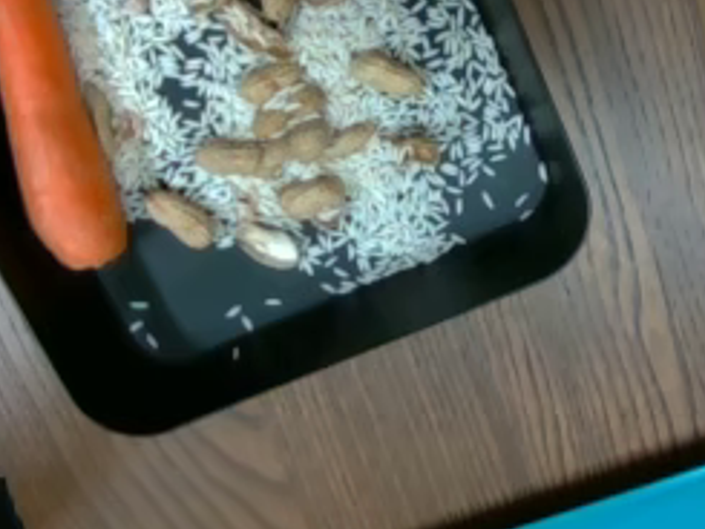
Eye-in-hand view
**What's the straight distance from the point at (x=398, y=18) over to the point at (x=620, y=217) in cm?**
10.8

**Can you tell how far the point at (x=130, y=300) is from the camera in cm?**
36.1

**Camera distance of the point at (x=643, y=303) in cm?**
34.5

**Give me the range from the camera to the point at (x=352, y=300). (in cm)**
35.0

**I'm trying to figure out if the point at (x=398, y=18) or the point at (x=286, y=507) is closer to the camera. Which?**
point at (x=398, y=18)

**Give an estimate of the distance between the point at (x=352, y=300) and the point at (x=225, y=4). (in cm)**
11.4

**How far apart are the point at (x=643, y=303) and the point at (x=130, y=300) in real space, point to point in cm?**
19.1

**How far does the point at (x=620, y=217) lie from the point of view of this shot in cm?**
33.5

